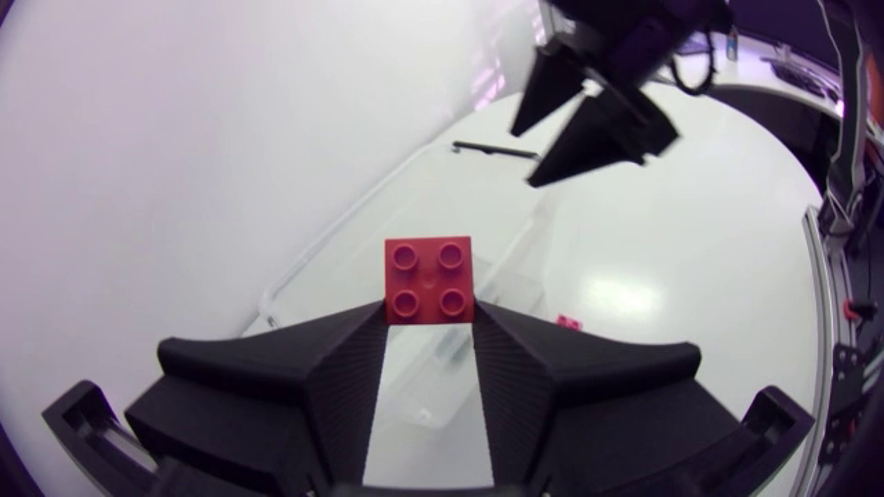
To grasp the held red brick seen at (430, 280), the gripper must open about 2.9 cm.
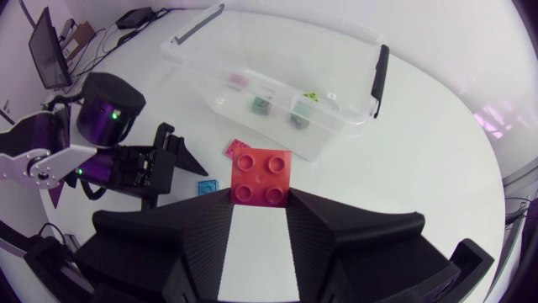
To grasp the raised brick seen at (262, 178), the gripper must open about 3.0 cm.
